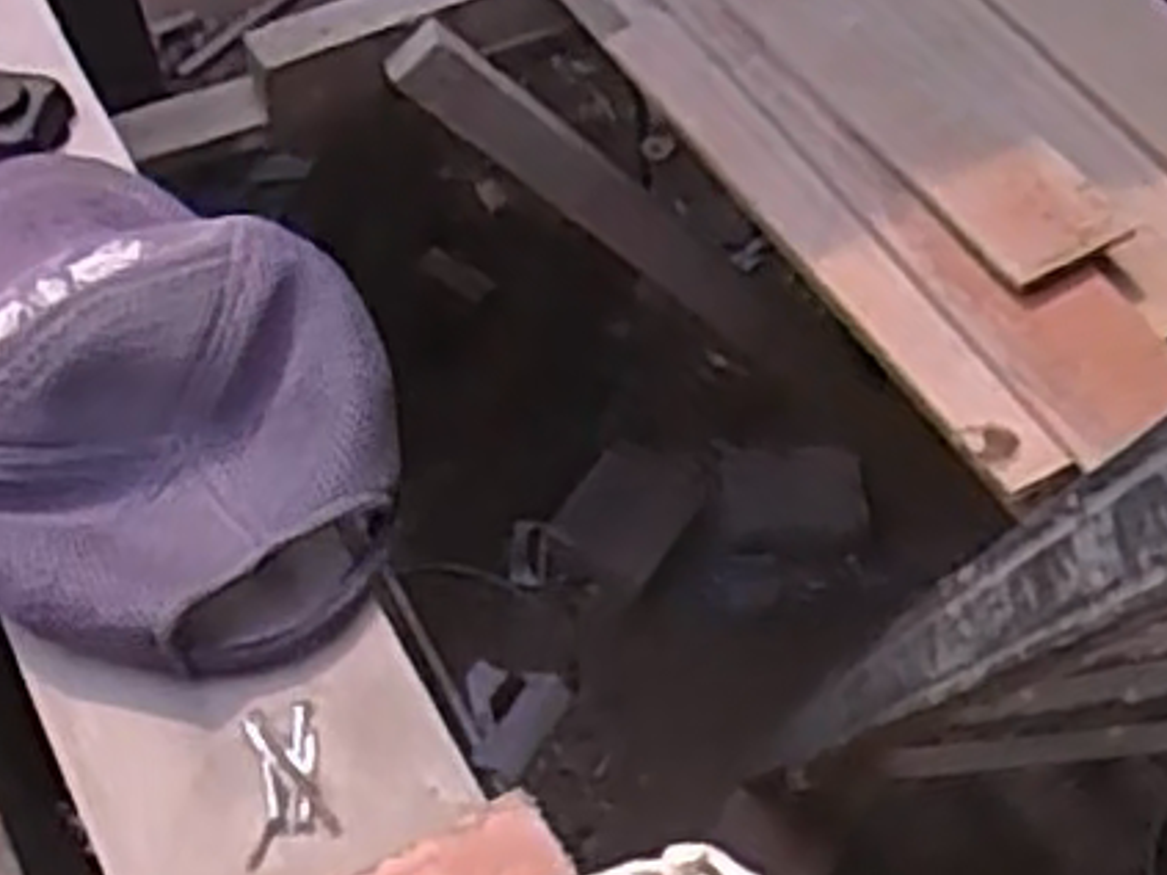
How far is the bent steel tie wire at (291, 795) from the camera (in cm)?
64.2
